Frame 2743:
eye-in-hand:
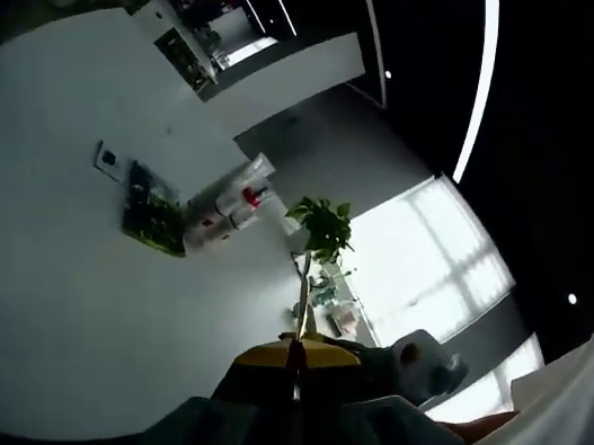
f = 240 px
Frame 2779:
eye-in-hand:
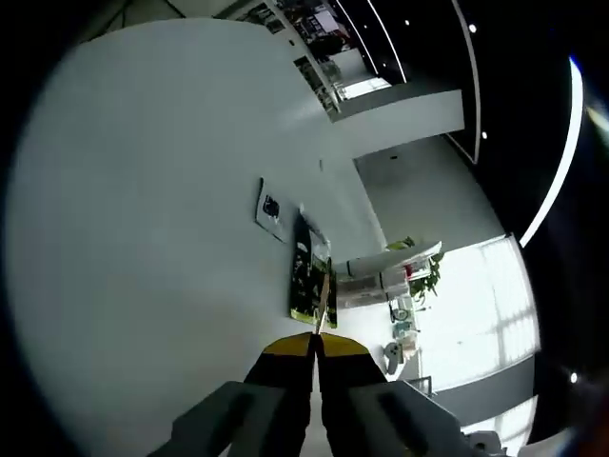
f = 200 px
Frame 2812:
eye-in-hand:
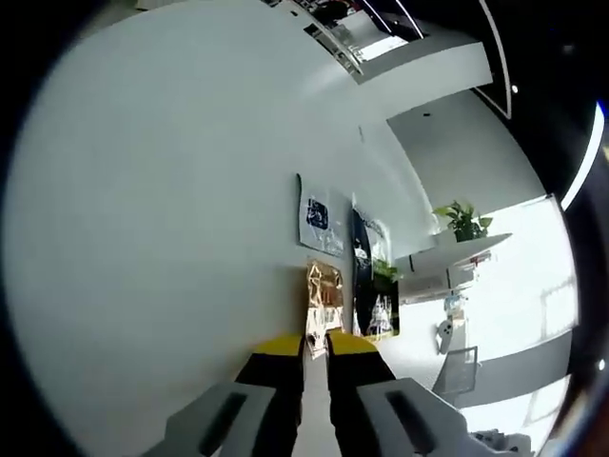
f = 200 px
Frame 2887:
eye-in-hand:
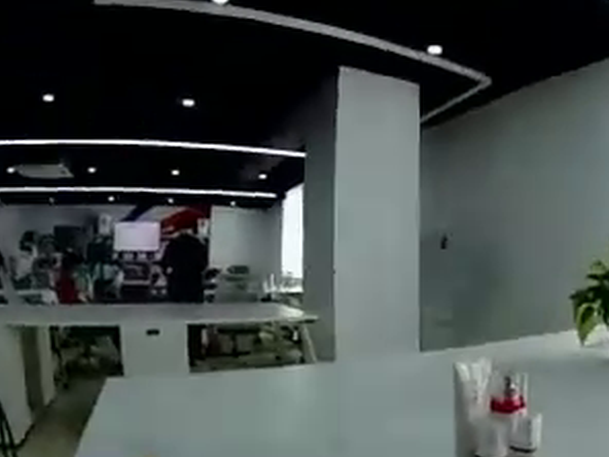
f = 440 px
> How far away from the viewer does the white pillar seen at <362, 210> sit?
Around 3.04 metres.
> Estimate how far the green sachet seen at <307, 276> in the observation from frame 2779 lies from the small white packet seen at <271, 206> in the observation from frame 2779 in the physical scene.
They're about 0.09 metres apart.
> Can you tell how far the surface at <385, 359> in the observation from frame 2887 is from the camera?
I'd say 1.23 metres.
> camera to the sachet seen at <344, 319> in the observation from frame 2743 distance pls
It's roughly 1.36 metres from the lens.
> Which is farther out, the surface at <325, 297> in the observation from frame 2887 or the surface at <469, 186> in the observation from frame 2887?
the surface at <469, 186> in the observation from frame 2887
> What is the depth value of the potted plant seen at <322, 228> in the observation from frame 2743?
It's 1.22 metres away.
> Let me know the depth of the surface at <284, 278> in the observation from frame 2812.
It's about 0.13 metres away.
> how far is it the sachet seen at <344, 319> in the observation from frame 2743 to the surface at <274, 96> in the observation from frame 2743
Approximately 2.58 metres.
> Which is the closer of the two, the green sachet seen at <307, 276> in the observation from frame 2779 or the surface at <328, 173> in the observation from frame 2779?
The green sachet seen at <307, 276> in the observation from frame 2779, it seems.
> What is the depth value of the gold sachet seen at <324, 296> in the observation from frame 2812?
The gold sachet seen at <324, 296> in the observation from frame 2812 sits about 0.13 metres away.
